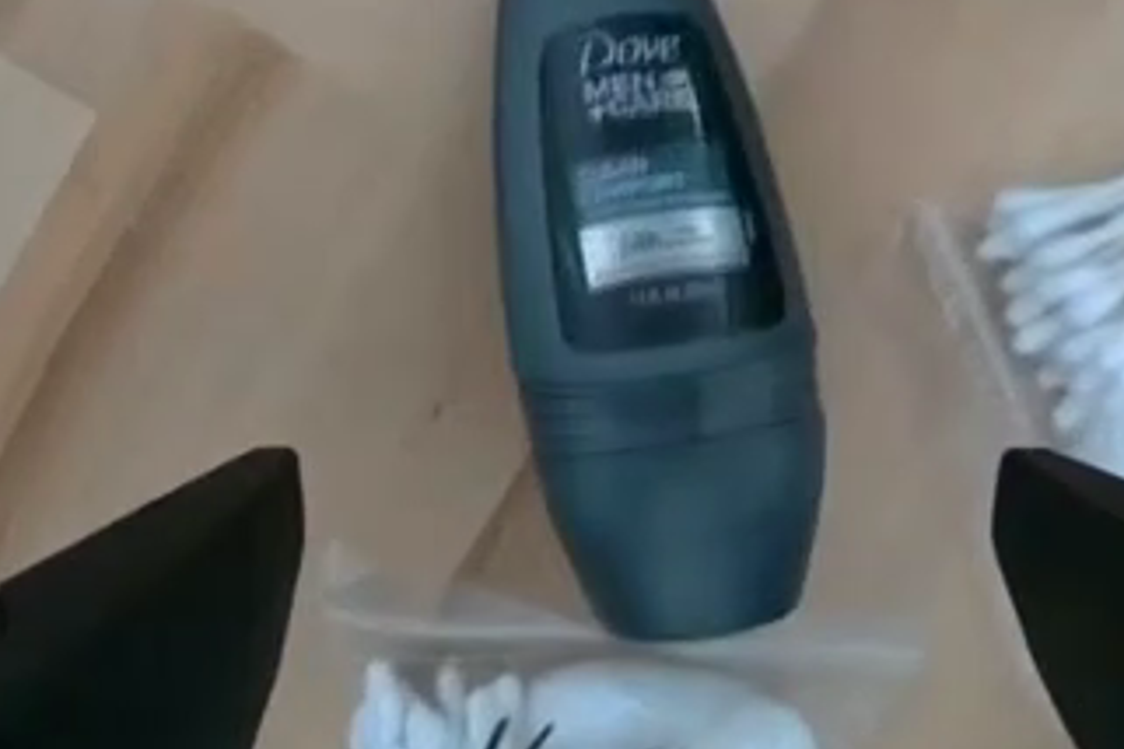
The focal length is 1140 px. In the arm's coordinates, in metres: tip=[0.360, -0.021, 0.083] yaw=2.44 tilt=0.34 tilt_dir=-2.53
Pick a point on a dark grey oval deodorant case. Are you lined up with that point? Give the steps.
Dark grey oval deodorant case: at (653, 281)
Spot straight below the gripper: (595, 440)
Gap right in the image ≈ 0.008 m
Gap up in the image ≈ 0.023 m
Image right, in the arm's axes = (cos(yaw), sin(yaw)) = (cos(2.44), sin(2.44)) = (-0.764, 0.645)
Image up, in the arm's axes = (-sin(yaw), cos(yaw)) = (-0.645, -0.764)
Move = gap right * image right + gap up * image up = 0.008 * (-0.764, 0.645) + 0.023 * (-0.645, -0.764) = (-0.021, -0.012) m
New position = tip + move = (0.360, -0.021) + (-0.021, -0.012) = (0.339, -0.033) m
Distance to move = sqrt((-0.021)^2 + (-0.012)^2) = 0.024 m
Lined up (within 0.02 m)? 0.024 >= 0.02, so no
